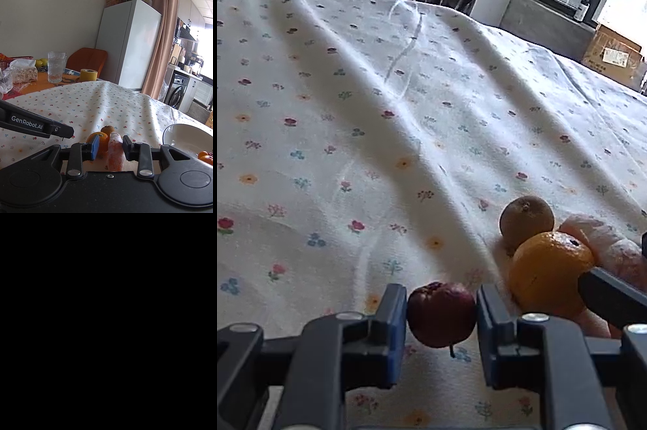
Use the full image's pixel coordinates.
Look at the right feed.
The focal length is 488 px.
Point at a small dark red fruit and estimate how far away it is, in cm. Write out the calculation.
Position in the image: (441, 315)
Edge pixels: (435, 348), (446, 282)
Apparent size = √((446 - 435)² + (348 - 282)²) = 67 px
Actual size ≈ 2.1 cm
Depth = focal length · actual size / apparent size = 488 · 2.1 / 67 = 15.3 cm
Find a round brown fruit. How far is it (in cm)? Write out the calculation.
Position in the image: (526, 217)
Edge pixels: (501, 235), (548, 205)
Apparent size = √((548 - 501)² + (235 - 205)²) = 56 px
Actual size ≈ 2.7 cm
Depth = focal length · actual size / apparent size = 488 · 2.7 / 56 = 23.5 cm
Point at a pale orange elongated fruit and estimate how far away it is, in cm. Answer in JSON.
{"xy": [619, 251], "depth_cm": 19.1}
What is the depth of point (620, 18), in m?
2.677
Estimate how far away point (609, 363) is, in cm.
9.3
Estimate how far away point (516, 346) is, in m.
0.104
